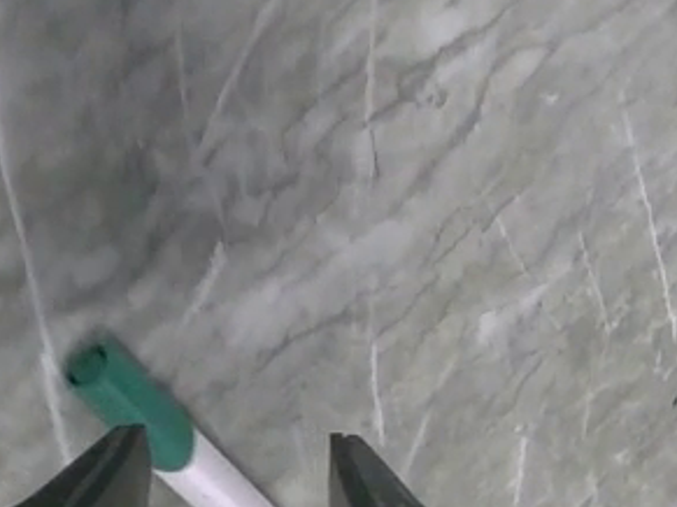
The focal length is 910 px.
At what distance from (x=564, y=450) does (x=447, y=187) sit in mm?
104

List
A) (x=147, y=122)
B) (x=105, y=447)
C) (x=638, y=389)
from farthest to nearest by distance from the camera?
1. (x=638, y=389)
2. (x=147, y=122)
3. (x=105, y=447)

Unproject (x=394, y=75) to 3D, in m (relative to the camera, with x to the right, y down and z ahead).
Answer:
(0.011, -0.036, 0.194)

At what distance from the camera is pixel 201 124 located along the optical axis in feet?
0.571

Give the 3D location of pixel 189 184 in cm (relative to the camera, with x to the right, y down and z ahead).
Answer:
(-2.9, -1.3, 17.7)

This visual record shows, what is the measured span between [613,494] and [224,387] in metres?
0.158

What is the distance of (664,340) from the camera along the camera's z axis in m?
0.279

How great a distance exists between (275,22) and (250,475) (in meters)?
0.102

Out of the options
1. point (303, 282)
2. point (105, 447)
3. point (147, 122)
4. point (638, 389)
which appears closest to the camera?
point (105, 447)

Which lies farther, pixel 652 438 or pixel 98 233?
pixel 652 438

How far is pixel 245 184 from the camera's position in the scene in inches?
7.22

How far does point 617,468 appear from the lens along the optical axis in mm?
291

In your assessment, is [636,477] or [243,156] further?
[636,477]

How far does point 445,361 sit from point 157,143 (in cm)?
9.9

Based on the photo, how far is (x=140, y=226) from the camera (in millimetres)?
174

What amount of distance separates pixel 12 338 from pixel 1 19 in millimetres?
57

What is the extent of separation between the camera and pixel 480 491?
0.258m

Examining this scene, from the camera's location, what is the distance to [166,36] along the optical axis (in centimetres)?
16.5

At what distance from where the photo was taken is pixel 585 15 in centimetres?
21.6

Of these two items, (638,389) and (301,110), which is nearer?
(301,110)

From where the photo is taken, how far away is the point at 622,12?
222 mm

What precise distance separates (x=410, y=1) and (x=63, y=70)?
0.237ft

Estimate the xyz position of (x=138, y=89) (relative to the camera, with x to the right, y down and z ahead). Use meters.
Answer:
(-0.036, -0.029, 0.165)
